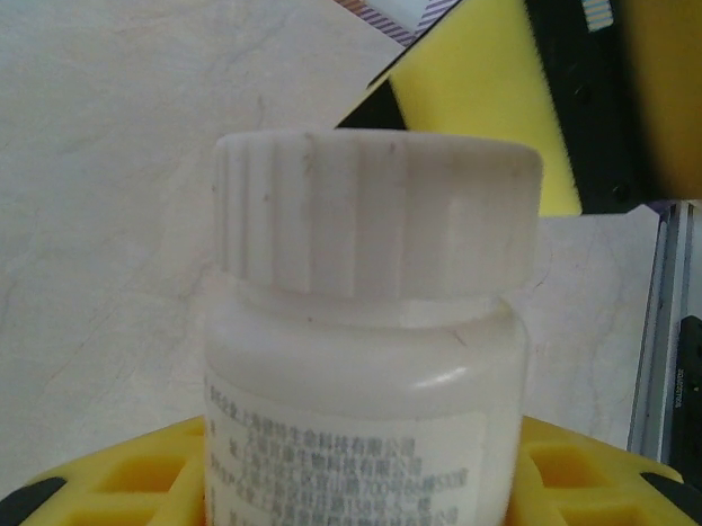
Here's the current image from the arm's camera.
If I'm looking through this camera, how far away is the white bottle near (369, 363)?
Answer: It's about 4.1 cm away.
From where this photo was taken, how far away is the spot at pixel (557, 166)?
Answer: 10.0 cm.
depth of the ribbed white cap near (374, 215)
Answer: Its depth is about 3.9 cm.
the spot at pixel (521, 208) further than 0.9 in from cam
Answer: yes
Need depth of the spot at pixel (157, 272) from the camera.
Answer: About 32.5 cm.
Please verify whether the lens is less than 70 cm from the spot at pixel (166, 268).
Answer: yes
